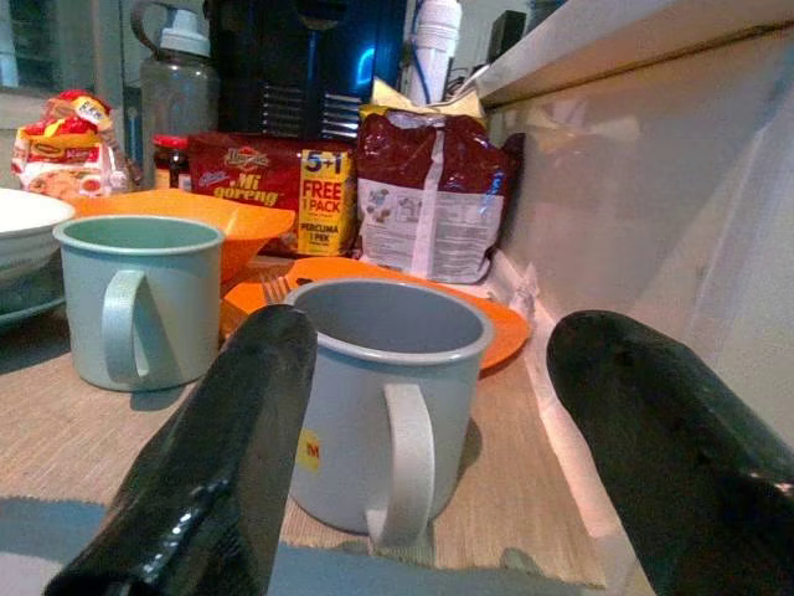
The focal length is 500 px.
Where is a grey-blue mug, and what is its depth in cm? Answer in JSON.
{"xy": [379, 416], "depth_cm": 17.0}
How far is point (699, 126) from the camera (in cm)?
18.6
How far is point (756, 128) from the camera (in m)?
0.16
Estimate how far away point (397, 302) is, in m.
0.23
